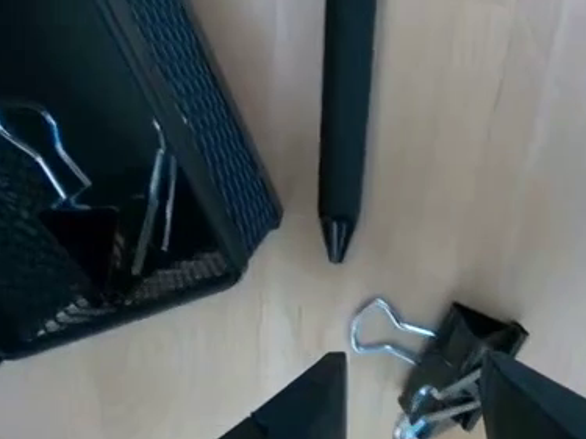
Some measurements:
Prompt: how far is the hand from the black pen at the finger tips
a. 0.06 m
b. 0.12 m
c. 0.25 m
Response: a

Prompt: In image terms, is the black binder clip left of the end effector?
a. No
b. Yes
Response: a

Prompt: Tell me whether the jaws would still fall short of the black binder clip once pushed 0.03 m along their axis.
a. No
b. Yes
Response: a

